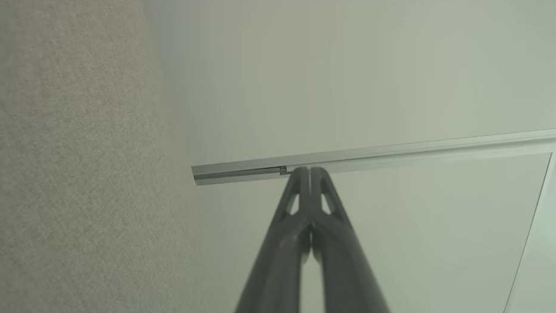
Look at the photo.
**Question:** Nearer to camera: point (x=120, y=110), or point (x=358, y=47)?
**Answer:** Point (x=120, y=110)

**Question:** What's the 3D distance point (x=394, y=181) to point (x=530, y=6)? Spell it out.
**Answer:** Fifty-two centimetres

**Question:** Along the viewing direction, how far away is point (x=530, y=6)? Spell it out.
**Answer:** Fifty-six centimetres

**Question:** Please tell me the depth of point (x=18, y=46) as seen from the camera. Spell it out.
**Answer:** Eighteen centimetres

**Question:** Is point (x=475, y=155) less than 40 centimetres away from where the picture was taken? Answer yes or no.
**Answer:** No

